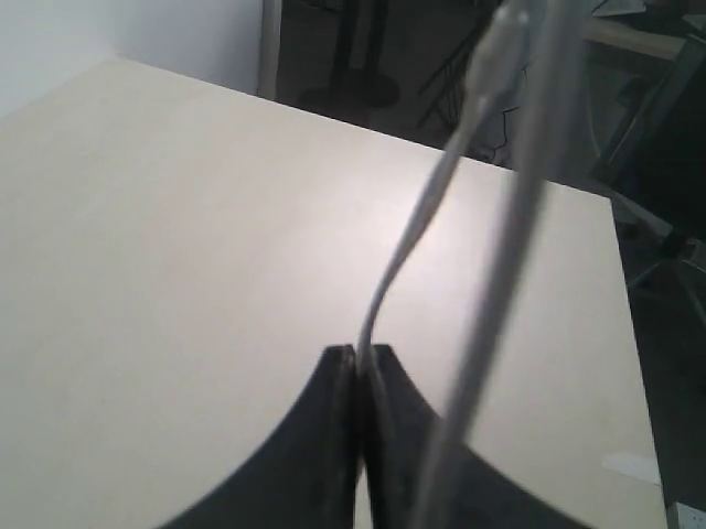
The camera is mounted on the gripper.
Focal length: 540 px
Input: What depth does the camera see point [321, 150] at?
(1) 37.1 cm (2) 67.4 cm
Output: (2) 67.4 cm
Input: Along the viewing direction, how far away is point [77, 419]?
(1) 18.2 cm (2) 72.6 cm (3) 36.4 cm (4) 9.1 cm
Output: (3) 36.4 cm
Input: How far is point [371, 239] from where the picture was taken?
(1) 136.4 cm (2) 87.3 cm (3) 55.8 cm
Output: (3) 55.8 cm
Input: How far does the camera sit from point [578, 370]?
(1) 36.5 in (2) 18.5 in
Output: (2) 18.5 in
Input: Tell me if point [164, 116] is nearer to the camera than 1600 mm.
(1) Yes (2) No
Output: (1) Yes
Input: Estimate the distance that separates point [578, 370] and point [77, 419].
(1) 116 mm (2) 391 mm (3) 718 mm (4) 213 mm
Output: (2) 391 mm
